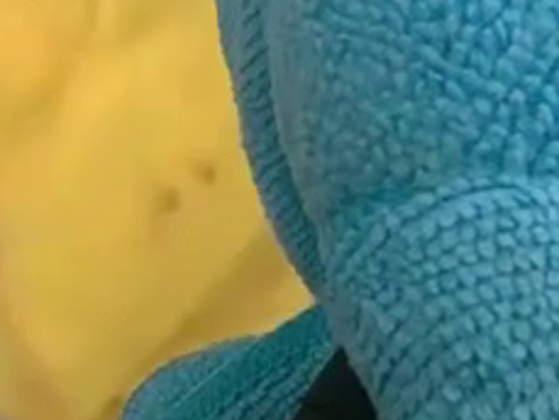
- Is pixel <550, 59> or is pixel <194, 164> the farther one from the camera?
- Pixel <194, 164>.
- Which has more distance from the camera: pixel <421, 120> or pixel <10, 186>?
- Pixel <10, 186>.
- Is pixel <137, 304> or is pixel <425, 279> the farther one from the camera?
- Pixel <137, 304>.
